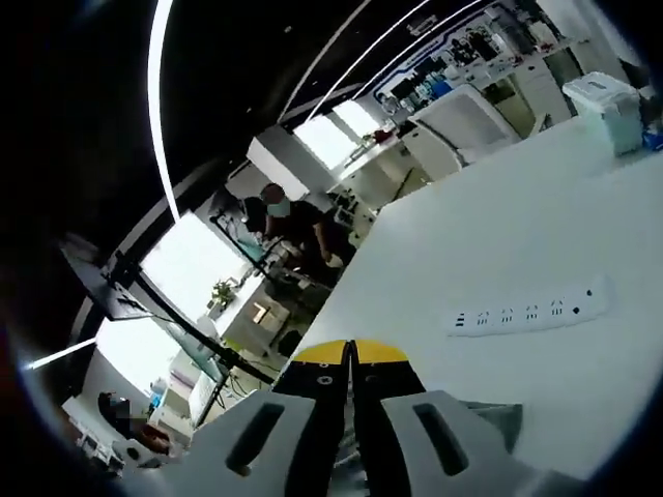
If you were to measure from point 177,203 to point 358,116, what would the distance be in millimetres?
5113

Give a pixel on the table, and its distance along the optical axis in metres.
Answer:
[497, 228], 0.387 metres

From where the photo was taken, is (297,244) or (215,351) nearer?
(215,351)

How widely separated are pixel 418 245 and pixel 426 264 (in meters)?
0.10

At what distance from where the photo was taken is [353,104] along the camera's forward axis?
5.45m

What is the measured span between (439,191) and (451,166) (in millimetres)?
1818

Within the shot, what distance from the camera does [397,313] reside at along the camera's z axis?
451 mm

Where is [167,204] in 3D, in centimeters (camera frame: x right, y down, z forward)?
(-312.5, -66.3, 293.1)

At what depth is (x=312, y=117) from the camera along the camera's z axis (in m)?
5.00

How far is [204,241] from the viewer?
381.1cm

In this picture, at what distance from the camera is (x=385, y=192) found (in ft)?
10.95

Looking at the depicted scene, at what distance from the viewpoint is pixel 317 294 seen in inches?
96.47

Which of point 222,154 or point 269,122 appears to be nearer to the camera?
point 222,154

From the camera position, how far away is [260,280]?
210.2 cm

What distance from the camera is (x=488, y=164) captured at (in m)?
0.57

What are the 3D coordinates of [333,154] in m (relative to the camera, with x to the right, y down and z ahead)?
(-0.252, -2.126, 5.071)

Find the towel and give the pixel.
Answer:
(495, 416)

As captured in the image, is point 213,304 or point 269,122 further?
point 269,122

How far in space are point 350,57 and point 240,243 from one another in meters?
4.66
